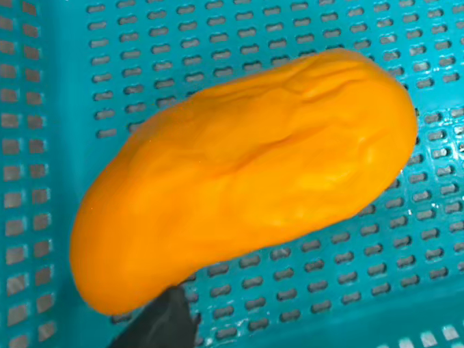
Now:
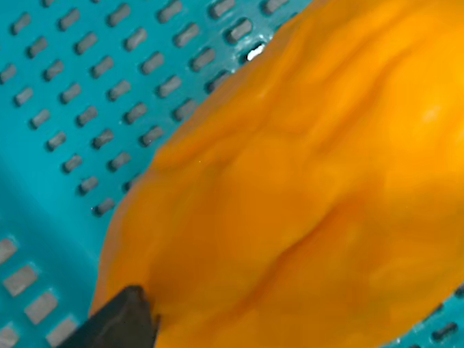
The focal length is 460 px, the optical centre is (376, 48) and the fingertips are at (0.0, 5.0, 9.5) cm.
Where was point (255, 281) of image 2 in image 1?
[242, 155]
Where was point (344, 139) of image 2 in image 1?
[315, 105]
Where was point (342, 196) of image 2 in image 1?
[306, 126]
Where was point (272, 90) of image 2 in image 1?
[292, 74]
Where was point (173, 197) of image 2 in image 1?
[212, 106]
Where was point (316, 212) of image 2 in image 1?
[292, 128]
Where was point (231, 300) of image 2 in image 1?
[221, 163]
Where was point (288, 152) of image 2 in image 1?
[290, 98]
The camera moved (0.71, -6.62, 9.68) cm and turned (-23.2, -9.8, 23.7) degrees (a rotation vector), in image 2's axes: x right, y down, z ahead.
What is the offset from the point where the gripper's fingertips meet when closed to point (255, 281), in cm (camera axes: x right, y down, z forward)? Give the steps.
Same point in image 1: (242, 155)
Lens distortion: small
With the camera's turn undone = (242, 155) rotated by (23.2, 9.8, -23.7) degrees = (339, -3)
Parallax in y = -3 - 281 = -284 px
Pixels from centre = -3 - 48 = -51 px
Depth = (focal length · move down - pixels from centre · move ahead) / parallax = (460 · (-6.62) - (-51) · 9.68) / (-284) = (-3045.2 - (-493.68)) / (-284) = -2551.52 / (-284) = 9.0 cm
Right of the camera ≈ -2.4 cm
Down from the camera ≈ 4.3 cm
Offset = (right, down, depth) - fingertips = (-2.4, 4.3, 9.0) - (0.0, 5.0, 9.5) = (-2.4, -0.7, -0.5) cm
Between the fingers? maybe
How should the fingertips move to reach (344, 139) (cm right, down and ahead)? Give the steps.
Same point in image 1: (315, 105)
Lens distortion: small
With the camera's turn undone = (315, 105) rotated by (23.2, 9.8, -23.7) degrees = (382, -76)
Parallax in y = -76 - 139 = -215 px
Pixels from centre = -76 - 48 = -124 px
Depth = (focal length · move down - pixels from centre · move ahead) / parallax = (460 · (-6.62) - (-124) · 9.68) / (-215) = (-3045.2 - (-1200.32)) / (-215) = -1844.88 / (-215) = 8.6 cm
Right of the camera = (x - centre x) · depth / focal length = (344 - 376) · 8.6 / 460 = -0.6 cm
Down from the camera = (y - centre y) · depth / focal length = (139 - 48) · 8.6 / 460 = 1.7 cm
Offset = (right, down, depth) - fingertips = (-0.6, 1.7, 8.6) - (0.0, 5.0, 9.5) = (-0.6, -3.3, -0.9) cm
Between the fingers? no
